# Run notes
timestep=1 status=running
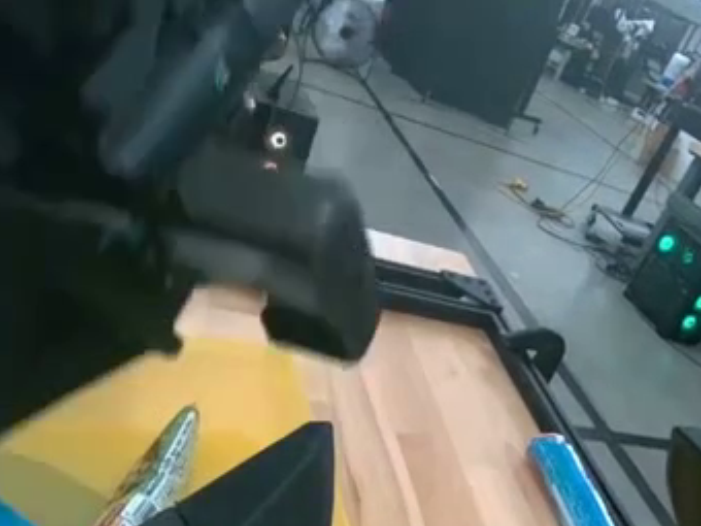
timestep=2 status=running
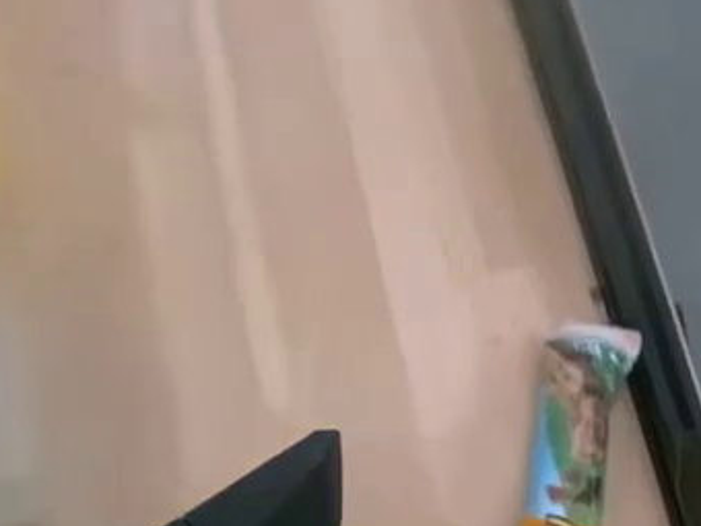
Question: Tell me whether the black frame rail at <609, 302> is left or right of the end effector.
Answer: right

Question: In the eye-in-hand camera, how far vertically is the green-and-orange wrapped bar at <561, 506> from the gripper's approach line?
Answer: down: 3.7 inches

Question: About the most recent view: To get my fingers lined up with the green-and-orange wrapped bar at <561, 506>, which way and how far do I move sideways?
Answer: right: 1.5 inches

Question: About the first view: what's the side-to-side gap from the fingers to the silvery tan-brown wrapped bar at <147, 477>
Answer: left: 6.6 inches

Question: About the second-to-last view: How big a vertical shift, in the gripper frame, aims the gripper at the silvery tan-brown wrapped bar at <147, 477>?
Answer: down: 5.1 inches

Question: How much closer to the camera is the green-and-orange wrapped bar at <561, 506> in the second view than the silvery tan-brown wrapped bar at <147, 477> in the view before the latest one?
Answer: 3.5 inches

